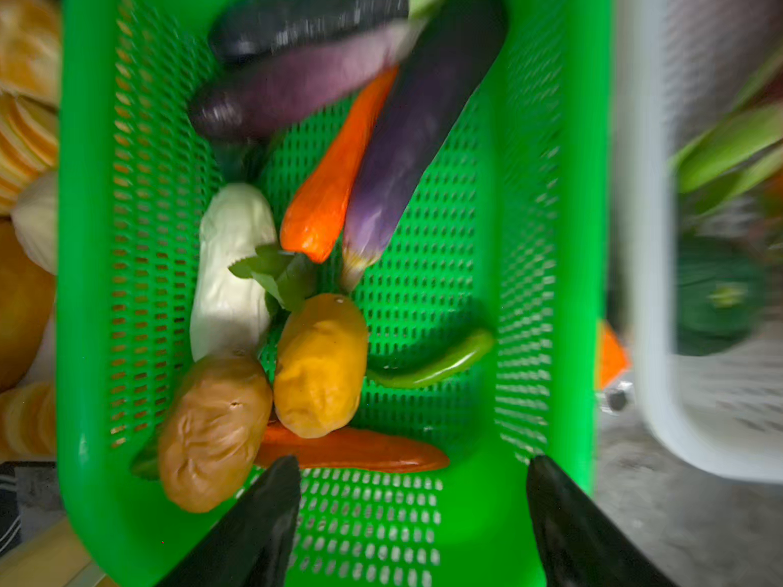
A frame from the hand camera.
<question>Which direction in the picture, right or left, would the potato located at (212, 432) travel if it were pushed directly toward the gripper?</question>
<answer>right</answer>
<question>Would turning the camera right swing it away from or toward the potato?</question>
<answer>away from</answer>
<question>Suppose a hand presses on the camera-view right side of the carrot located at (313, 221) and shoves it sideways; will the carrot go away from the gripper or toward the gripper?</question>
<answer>away from the gripper</answer>
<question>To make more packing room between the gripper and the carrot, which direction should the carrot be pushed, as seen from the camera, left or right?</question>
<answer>left</answer>
